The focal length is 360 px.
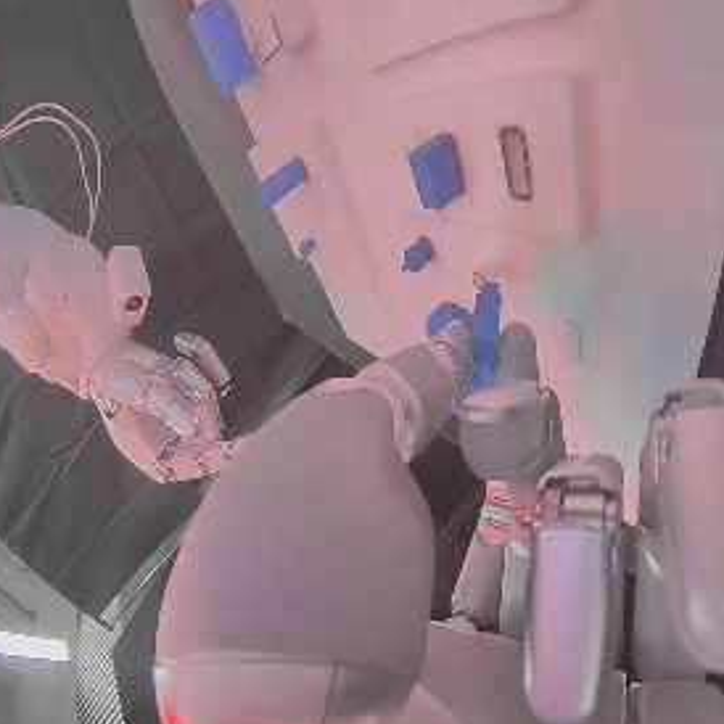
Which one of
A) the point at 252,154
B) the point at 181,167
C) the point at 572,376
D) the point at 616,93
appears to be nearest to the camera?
the point at 616,93

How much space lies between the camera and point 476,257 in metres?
0.184

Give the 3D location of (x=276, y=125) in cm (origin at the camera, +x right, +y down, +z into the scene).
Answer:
(-7.8, -16.2, 28.8)

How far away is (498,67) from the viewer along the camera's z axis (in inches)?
4.33

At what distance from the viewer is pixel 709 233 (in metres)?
0.074

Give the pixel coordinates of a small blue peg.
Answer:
(482, 328)

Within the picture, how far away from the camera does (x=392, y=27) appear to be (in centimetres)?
13.0

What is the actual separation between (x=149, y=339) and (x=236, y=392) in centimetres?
38.5

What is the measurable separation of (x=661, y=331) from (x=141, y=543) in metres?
1.516

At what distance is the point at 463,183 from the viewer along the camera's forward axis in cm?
14.9

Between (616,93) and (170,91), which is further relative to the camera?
(170,91)

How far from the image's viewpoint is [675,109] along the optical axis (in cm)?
6.7

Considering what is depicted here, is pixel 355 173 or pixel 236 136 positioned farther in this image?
pixel 236 136

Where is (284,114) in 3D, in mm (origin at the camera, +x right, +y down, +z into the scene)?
(-66, -157, 265)

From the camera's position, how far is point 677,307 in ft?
0.315

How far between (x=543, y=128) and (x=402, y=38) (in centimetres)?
6.8

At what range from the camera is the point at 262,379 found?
4.746 feet

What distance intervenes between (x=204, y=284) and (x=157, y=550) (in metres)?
0.825
